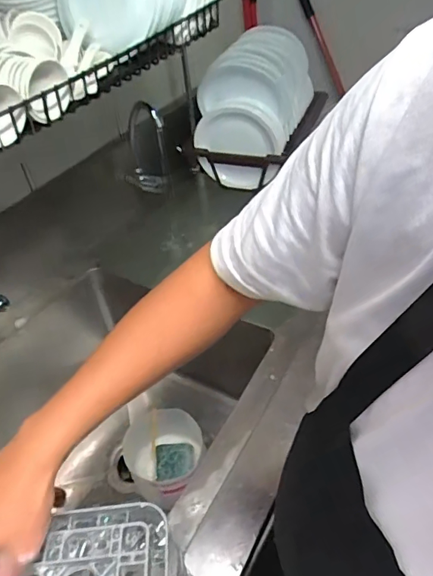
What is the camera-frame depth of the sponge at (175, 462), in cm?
92.9
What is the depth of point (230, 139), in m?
1.156
